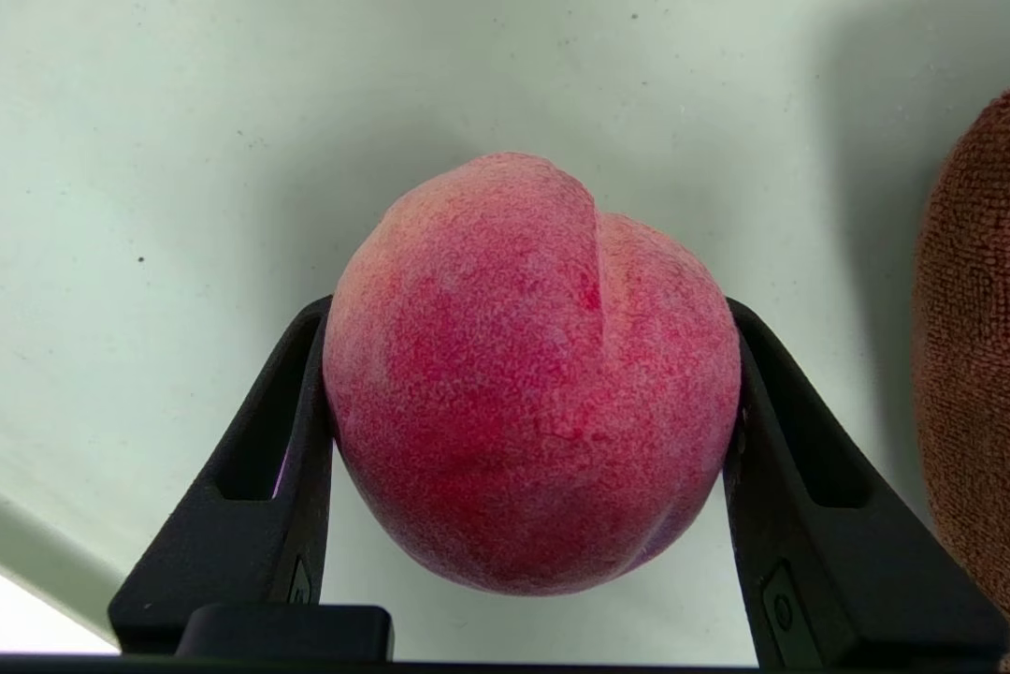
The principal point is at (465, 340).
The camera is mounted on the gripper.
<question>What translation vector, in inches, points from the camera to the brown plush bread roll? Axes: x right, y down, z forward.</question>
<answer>(3.3, -0.4, 3.8)</answer>
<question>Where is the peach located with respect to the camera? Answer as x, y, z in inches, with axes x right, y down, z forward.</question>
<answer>(0.3, 0.0, 3.1)</answer>
